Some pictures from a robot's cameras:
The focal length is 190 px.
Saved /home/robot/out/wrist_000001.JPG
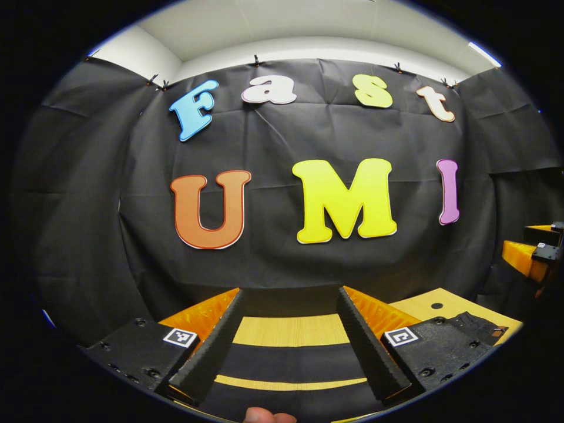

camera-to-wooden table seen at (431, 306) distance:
0.415 metres
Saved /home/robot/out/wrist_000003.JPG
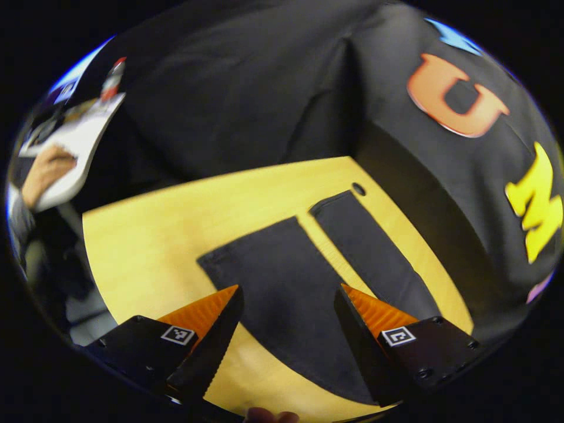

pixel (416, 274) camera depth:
0.337 metres
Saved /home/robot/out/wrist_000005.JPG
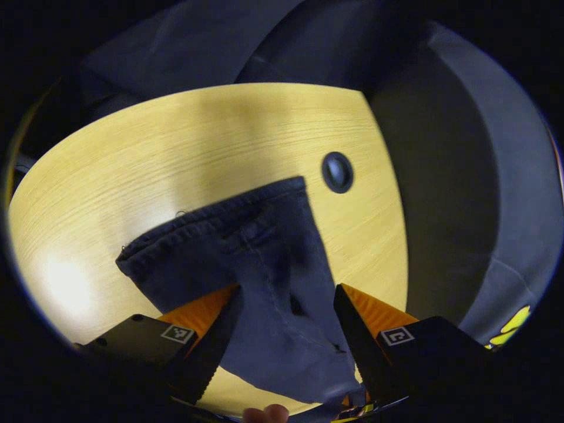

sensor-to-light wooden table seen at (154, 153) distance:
0.167 metres
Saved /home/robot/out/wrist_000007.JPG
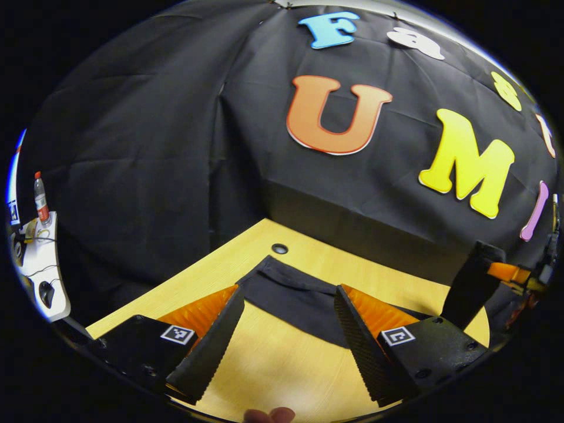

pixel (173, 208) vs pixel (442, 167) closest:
Pixel (442, 167)
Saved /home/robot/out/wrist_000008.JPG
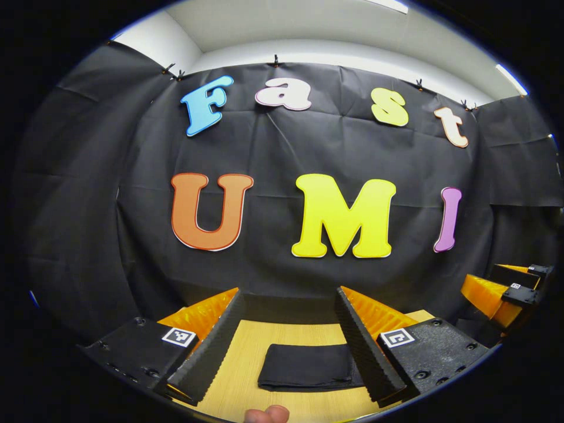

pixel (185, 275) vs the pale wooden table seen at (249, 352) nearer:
The pale wooden table seen at (249, 352)
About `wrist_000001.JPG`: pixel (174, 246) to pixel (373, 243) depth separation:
0.082 metres
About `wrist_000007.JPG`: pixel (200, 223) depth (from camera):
0.726 metres
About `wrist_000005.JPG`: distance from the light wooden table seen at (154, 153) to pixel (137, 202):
0.064 metres
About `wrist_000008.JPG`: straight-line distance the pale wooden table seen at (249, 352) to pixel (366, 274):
0.507 metres
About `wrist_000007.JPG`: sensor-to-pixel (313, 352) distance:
0.251 metres
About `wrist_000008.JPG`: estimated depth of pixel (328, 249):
0.575 metres
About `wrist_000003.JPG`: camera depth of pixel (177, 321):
0.079 metres
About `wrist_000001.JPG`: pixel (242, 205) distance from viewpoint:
0.583 metres
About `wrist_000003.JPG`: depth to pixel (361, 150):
0.580 metres
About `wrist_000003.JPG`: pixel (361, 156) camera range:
0.590 metres
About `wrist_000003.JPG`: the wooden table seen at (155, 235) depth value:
0.215 metres
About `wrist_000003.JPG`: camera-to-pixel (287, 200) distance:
0.336 metres
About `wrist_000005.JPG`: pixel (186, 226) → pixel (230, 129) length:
0.139 metres
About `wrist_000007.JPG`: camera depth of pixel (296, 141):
0.551 metres
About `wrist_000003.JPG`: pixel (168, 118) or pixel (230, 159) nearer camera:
Pixel (168, 118)
